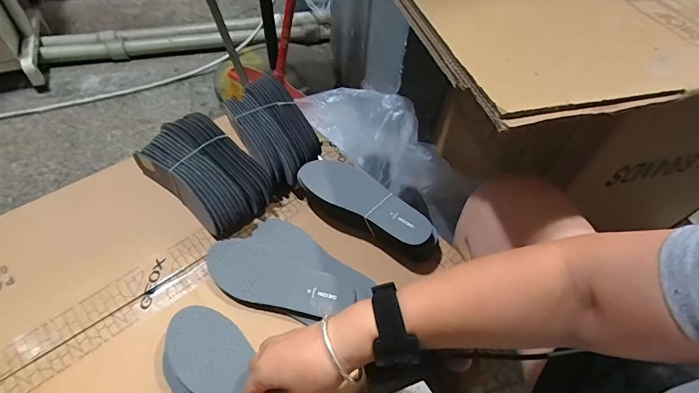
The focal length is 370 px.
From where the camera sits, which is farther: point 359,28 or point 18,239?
point 359,28

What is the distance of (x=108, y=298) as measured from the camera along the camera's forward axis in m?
0.448

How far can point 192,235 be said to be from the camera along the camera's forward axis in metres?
0.508

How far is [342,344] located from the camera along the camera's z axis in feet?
0.965

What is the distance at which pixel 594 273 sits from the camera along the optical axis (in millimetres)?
250

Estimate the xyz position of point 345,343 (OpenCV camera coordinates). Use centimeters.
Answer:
(-0.3, 11.6, 29.3)

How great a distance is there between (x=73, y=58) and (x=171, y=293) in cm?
133.6

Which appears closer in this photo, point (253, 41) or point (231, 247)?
point (231, 247)

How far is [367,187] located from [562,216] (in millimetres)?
235

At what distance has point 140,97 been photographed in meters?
1.262

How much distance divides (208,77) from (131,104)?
0.891ft

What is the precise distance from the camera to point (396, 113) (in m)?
0.781

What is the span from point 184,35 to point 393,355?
1.553 meters

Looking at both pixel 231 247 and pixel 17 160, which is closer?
pixel 231 247

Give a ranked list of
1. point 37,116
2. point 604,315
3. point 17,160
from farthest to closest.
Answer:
point 37,116
point 17,160
point 604,315

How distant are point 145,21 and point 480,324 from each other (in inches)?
75.78

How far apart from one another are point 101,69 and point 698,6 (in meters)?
1.638

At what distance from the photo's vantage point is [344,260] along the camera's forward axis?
1.633ft

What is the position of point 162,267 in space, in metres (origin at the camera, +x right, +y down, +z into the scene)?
(-0.240, 0.091, 0.478)

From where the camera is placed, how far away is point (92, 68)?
136.1 centimetres

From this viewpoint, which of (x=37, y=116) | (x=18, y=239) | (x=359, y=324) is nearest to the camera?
(x=359, y=324)

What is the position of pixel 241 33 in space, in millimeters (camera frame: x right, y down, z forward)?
(-424, -637, 1455)

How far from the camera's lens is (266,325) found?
1.450 feet
